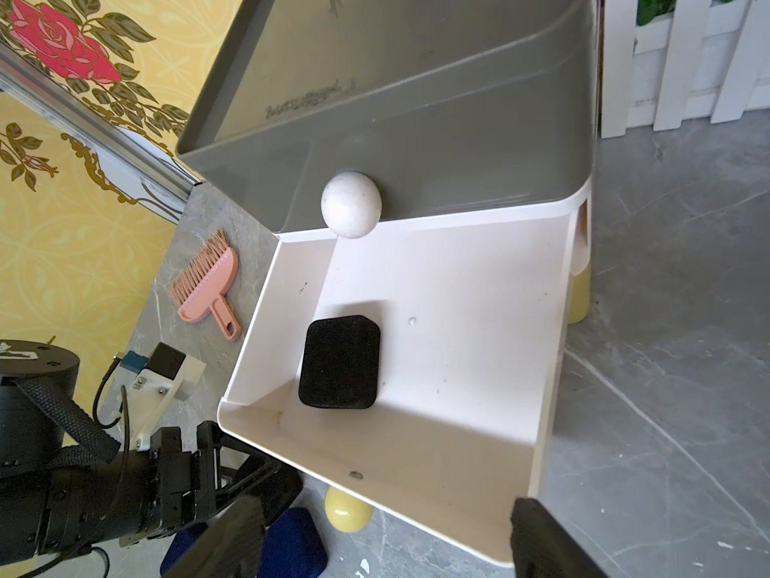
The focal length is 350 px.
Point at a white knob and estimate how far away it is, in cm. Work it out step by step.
Location: (349, 201)
Edges: (321, 204), (381, 204)
Size in pixels = 381 - 321 = 60 px
True size ≈ 2.8 cm
Depth = focal length * true size / size in pixels = 350 * 2.8 / 60 = 16.3 cm
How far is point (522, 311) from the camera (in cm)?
21.0
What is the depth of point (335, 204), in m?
0.159
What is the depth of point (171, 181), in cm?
67.7
